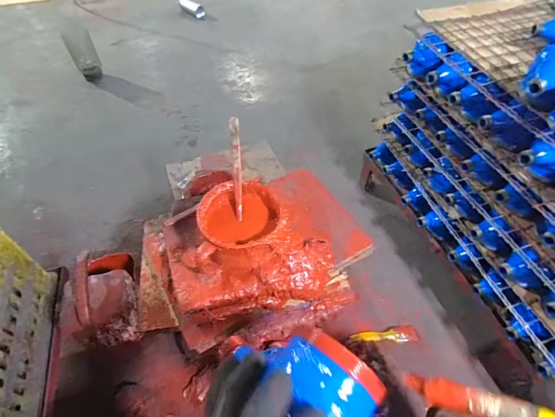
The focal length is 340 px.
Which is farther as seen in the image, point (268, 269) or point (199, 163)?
point (199, 163)

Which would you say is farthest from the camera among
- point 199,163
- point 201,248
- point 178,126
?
point 178,126

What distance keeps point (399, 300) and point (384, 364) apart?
223 millimetres

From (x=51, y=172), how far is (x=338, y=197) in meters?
1.246

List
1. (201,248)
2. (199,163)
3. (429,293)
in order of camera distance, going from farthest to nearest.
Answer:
(199,163)
(429,293)
(201,248)

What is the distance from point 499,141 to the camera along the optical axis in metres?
0.690

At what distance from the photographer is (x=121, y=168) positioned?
141.7cm

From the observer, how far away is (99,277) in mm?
713

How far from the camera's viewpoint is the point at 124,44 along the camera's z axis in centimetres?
221.2

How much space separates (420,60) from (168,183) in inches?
36.84

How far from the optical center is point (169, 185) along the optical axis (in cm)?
128.0

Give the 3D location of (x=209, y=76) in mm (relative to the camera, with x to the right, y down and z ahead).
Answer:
(-369, -719, 1835)

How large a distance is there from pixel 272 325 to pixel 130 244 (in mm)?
590

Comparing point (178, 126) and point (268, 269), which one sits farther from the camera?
point (178, 126)

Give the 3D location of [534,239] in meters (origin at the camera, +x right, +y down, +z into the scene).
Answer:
(0.513, 0.061, 0.671)

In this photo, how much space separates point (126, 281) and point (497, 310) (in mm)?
829

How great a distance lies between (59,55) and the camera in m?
1.912

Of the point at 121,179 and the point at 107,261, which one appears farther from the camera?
the point at 121,179

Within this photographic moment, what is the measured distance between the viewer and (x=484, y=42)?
29.16 inches

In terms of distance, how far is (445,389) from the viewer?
201 millimetres

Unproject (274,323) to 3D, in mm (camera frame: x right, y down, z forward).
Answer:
(-6, 283, 832)

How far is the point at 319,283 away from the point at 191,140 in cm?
108.8

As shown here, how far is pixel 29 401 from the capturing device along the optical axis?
2.341 feet
